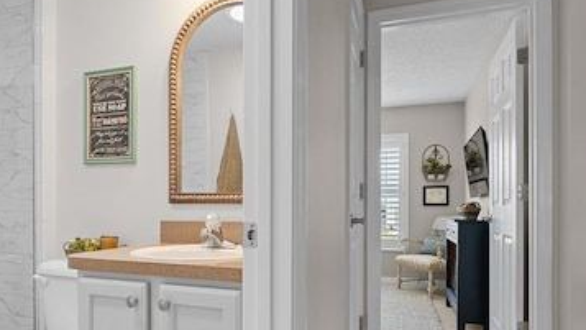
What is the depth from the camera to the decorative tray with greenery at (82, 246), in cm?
197.2
